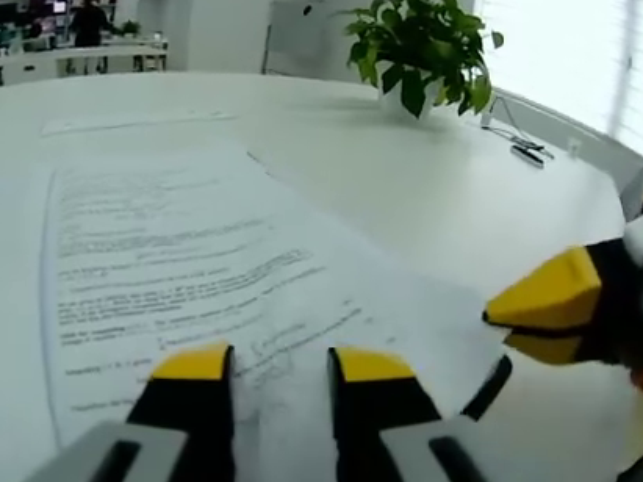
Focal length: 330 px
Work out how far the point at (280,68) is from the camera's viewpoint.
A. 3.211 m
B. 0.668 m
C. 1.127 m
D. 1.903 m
A. 3.211 m
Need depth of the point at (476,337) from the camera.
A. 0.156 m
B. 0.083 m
A. 0.156 m
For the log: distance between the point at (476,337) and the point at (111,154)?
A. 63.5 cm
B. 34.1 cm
B. 34.1 cm
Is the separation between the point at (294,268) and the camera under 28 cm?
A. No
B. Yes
B. Yes
